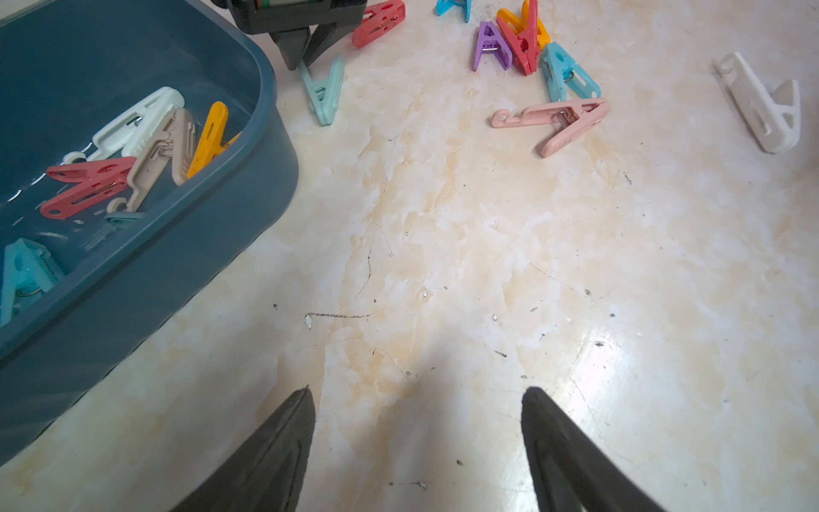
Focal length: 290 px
Someone sharing the camera's viewpoint is told to glance toward the dark teal storage box at (x=89, y=56). With 12 o'clock straight ahead, should they glance nearer 9 o'clock or 3 o'clock?
[a] 3 o'clock [b] 9 o'clock
Answer: b
The blue clothespin at (x=564, y=71) sits toward which compass direction, west or east, if this photo was taken with the camera level and looking north?
[a] west [b] east
Answer: b
If this image were projected onto a thin screen and watched from in front of the screen, would the blue clothespin at (x=564, y=71) appear to the right or left of the orange clothespin at (x=211, y=144)?
[a] right [b] left
Answer: a
Scanning this image right to left, as in Arabic, would you reach the orange clothespin at (x=211, y=144) after or before the centre?
[a] before [b] after
Answer: b
